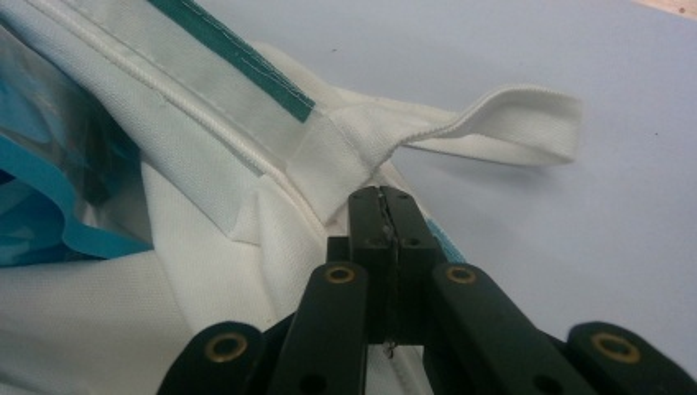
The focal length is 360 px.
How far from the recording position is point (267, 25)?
0.222 metres

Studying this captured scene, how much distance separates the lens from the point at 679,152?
0.159 m

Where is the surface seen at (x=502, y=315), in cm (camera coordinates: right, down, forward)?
(2.7, 2.0, 6.1)

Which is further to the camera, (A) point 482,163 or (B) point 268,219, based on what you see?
(A) point 482,163

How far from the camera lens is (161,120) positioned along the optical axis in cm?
13.6

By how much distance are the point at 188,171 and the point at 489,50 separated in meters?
0.169

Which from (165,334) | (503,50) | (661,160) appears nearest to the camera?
(165,334)

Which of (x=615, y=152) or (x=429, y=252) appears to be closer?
(x=429, y=252)

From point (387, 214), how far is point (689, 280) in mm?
127

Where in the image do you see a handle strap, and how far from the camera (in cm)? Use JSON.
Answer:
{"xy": [502, 124], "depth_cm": 13.9}

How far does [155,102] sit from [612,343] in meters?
0.152

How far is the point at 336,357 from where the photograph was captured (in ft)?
0.174

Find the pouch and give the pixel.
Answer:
[41, 198]

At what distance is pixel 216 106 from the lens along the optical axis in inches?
5.46

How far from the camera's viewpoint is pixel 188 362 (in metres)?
0.054

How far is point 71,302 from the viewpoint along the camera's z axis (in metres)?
0.133

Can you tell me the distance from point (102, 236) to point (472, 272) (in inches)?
5.43

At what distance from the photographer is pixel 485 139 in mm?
161

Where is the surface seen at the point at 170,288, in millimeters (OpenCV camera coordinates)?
(-67, 34, 135)

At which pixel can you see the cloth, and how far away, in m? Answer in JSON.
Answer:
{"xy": [329, 155], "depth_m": 0.131}
